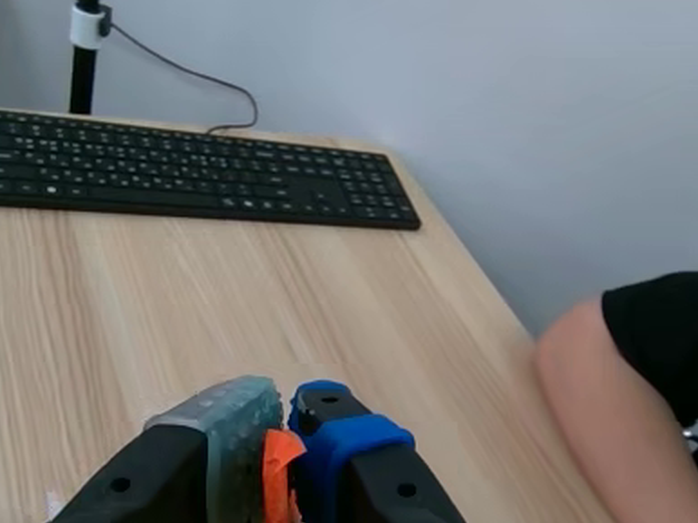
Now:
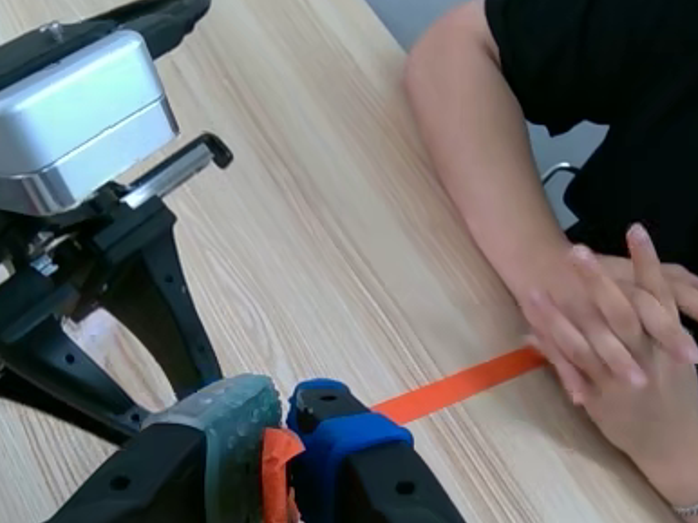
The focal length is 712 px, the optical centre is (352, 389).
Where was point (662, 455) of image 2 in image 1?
out of view
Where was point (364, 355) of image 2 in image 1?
out of view
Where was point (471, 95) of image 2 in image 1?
[599, 391]
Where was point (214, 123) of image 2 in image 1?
hidden
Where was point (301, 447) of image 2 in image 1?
on the gripper
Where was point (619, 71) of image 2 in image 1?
out of view
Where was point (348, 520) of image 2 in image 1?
on the gripper
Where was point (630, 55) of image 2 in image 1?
out of view
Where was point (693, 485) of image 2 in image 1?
out of view
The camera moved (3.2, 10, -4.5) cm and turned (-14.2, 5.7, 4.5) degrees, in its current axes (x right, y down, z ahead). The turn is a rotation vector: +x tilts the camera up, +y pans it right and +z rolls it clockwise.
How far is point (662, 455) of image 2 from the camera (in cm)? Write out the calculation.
In image 1: out of view, so can't triangulate
Estimated depth ≈ 49.6 cm
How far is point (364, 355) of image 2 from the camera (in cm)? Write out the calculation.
In image 1: out of view, so can't triangulate
Estimated depth ≈ 49.4 cm
